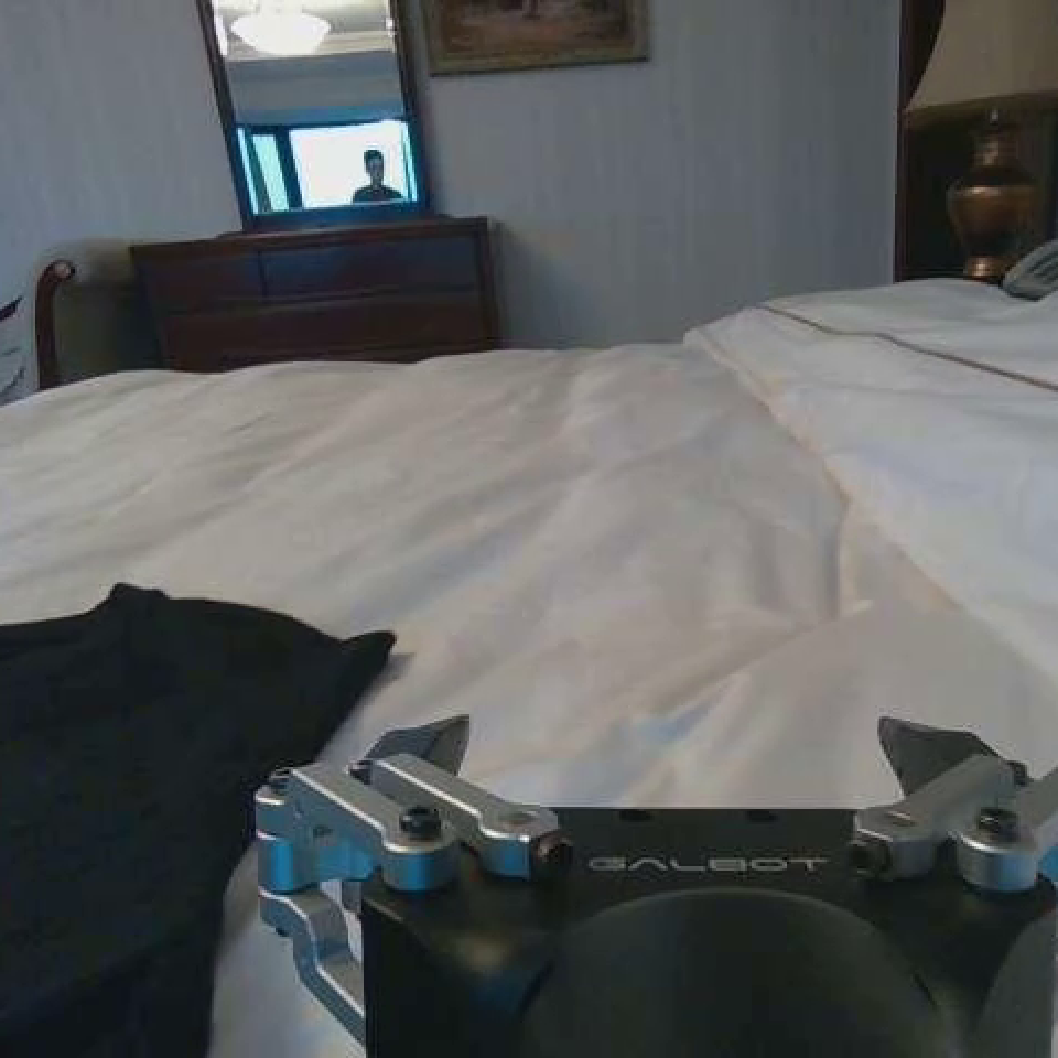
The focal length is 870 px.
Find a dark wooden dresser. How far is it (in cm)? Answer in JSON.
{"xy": [389, 292], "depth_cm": 287.0}
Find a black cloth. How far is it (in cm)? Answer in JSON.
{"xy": [113, 737], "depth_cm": 38.0}
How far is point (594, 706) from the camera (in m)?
0.380
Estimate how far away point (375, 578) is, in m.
0.543
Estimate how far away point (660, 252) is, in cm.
338.0
